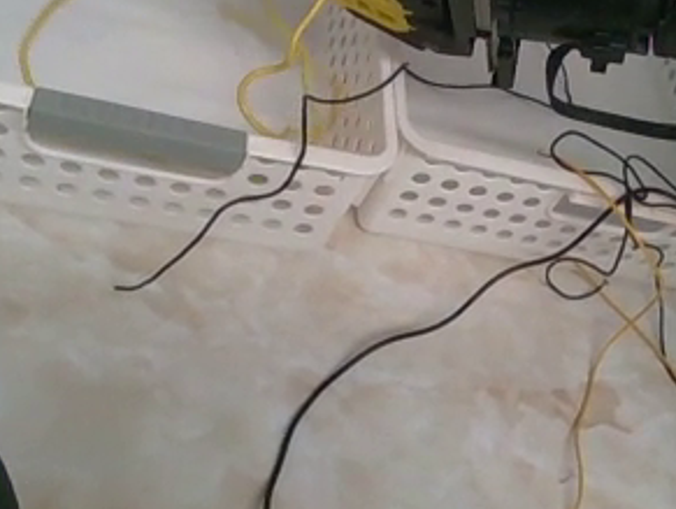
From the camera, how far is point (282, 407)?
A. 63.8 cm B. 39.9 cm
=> B.
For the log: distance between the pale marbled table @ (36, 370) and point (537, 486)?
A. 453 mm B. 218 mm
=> B.
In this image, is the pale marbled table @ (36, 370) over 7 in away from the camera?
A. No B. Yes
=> B.
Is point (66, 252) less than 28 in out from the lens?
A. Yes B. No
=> A.
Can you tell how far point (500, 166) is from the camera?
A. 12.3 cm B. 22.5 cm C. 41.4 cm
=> C.
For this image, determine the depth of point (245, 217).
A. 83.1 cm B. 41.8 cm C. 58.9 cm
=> B.
